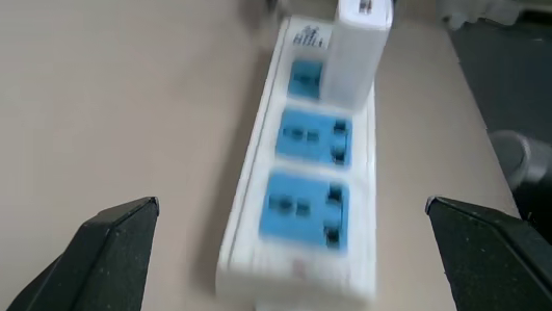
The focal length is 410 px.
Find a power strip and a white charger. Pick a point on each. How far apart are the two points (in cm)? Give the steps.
Power strip: pixel (297, 251), depth ≈ 14.8 cm
White charger: pixel (364, 17), depth ≈ 16.9 cm
Difference in the image plane ≈ 9.8 cm
Depth difference = 16.9 − 14.8 = 2.1 cm
Distance = √(difference in the image plane² + depth difference²) = √(9.8² + 2.1²) = 10.0 cm
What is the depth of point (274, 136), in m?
0.183
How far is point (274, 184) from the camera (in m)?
0.164
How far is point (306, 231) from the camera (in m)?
0.153
